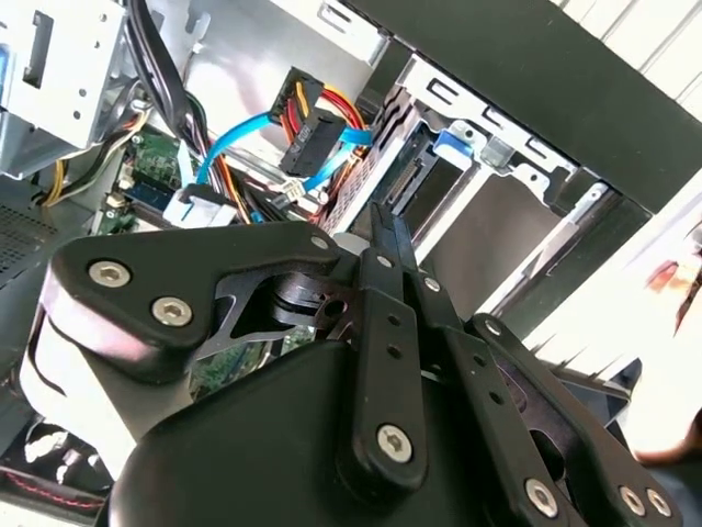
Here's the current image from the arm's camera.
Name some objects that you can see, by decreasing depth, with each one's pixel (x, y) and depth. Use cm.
green circuit board: [212, 373]; 44.9 cm
green circuit board: [113, 221]; 36.2 cm
black cable bundle: [88, 178]; 33.7 cm
green circuit board: [156, 154]; 33.3 cm
black cable bundle: [256, 199]; 29.5 cm
black cable bundle: [161, 80]; 20.5 cm
black power connector: [313, 88]; 17.8 cm
black power connector: [321, 130]; 14.4 cm

